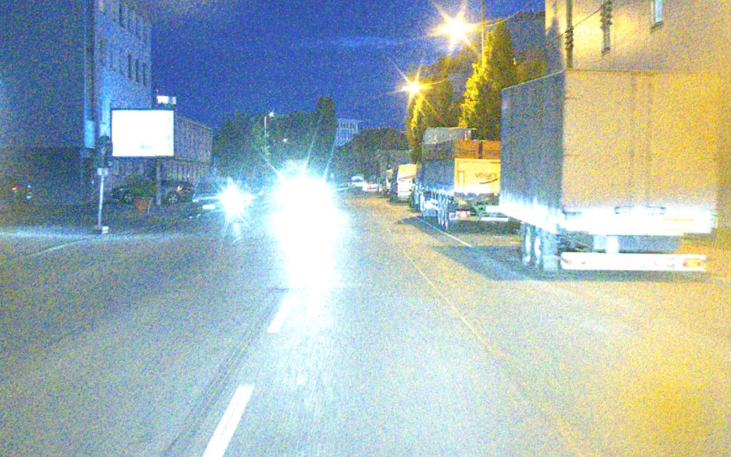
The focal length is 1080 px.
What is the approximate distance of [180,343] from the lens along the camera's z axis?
403 inches

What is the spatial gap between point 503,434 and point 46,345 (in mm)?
5575

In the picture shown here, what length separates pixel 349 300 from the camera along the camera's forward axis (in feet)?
45.6

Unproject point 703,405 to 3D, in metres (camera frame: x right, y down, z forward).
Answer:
(2.34, 1.17, 7.45)

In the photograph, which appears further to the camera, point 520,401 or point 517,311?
point 517,311

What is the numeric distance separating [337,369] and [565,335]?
9.88ft

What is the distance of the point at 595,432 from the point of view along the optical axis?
6.66 meters

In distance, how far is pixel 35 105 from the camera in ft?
197

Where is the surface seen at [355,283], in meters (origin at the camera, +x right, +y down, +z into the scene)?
(-0.14, 0.78, 16.29)

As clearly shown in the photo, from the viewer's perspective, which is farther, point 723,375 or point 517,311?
point 517,311

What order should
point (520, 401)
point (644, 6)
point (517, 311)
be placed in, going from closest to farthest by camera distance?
point (520, 401)
point (517, 311)
point (644, 6)

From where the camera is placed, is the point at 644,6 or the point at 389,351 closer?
the point at 389,351

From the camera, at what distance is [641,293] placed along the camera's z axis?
1484cm

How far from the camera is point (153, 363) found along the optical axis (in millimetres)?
9137

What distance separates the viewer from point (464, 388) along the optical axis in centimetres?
804

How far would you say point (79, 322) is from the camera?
40.1ft

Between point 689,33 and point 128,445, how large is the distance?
2751cm

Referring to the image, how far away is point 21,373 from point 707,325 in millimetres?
7019

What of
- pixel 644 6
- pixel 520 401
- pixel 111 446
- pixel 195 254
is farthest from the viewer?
pixel 644 6

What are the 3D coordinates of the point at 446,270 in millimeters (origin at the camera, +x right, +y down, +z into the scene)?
(1412, 692, 18736)

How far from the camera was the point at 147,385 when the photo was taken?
8.18 meters

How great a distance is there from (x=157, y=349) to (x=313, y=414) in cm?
324

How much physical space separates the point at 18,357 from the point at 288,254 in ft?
43.9
